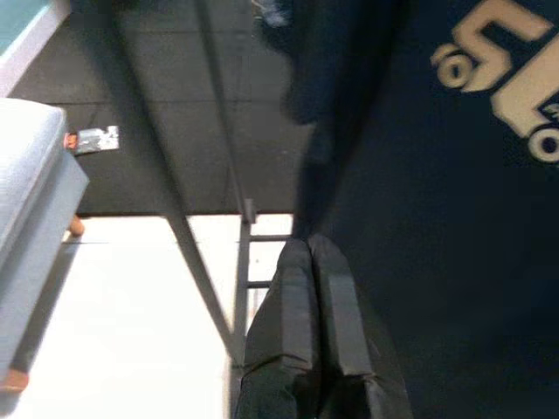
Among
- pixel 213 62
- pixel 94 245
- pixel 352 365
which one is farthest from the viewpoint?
pixel 94 245

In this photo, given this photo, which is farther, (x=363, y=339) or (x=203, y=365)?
(x=203, y=365)

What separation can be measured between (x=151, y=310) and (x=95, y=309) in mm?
127

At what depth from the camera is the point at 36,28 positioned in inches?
52.04

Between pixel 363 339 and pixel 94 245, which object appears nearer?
pixel 363 339

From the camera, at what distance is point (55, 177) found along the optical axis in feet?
2.234

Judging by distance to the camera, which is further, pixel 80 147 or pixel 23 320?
pixel 80 147

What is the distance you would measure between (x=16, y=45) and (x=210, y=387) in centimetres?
130.9

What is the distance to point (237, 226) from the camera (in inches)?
36.09

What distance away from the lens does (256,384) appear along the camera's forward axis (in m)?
0.063

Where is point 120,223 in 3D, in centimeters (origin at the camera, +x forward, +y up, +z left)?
(92.5, -3.4, 41.9)

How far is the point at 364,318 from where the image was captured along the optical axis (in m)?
0.069

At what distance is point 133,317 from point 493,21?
2.680 feet

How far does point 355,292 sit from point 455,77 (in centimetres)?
19.6

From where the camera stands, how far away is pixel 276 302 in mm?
73

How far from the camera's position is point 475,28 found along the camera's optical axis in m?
0.199

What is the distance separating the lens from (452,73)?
21.8 cm

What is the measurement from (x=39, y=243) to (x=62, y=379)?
0.948ft

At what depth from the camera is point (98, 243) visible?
35.15 inches

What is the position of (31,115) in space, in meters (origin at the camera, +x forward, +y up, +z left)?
(0.649, 0.174, 0.457)

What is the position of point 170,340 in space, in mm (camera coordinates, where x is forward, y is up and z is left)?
(759, -277, 238)

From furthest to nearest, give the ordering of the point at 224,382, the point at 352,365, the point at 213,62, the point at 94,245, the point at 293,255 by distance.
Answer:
the point at 94,245 → the point at 224,382 → the point at 213,62 → the point at 293,255 → the point at 352,365
